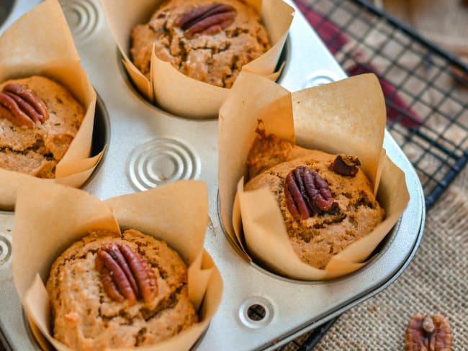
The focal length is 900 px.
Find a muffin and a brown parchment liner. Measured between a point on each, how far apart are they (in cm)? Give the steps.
Muffin: at (115, 295), depth ≈ 32.3 cm
Brown parchment liner: at (310, 129), depth ≈ 37.1 cm
Gap across the image ≈ 9.7 cm
Depth gap = 37.1 − 32.3 = 4.8 cm
Total distance = √(gap across the image² + depth gap²) = √(9.7² + 4.8²) = 10.8 cm
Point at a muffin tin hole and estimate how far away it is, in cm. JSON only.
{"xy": [160, 109], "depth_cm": 39.1}
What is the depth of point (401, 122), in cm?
47.0
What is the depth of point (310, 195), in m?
0.35
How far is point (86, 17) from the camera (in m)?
0.41
